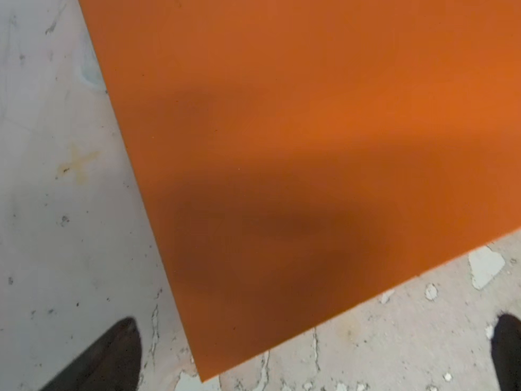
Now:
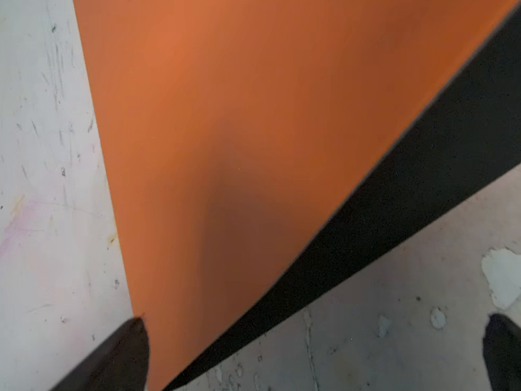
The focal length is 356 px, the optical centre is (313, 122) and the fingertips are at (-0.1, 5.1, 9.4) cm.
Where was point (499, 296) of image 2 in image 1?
[477, 279]
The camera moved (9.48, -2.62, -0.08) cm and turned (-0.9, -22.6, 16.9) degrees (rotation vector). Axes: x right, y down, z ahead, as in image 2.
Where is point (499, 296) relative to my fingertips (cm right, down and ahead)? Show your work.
In image 1: (477, 279)
Lens distortion: small
Corrected for the turn = (477, 279) rotated by (0.9, 22.6, -16.9) degrees = (756, 230)
Shift in x = 756 - 499 = 257 px
Pixels from centre = 756 - 313 = 443 px
Depth = (focal length * move right - pixels from centre * move ahead) / shift = (356 * 9.48 - 443 * (-0.08)) / 257 = (3374.88 - (-35.44)) / 257 = 3410.32 / 257 = 13.3 cm
Right of the camera: about 7.0 cm
Down from the camera: about 6.0 cm
Offset = (right, down, depth) - fingertips = (7.0, 6.0, 13.3) - (-0.1, 5.1, 9.4) = (7.1, 0.9, 3.9) cm
Would closing now pinch that exact spot? no
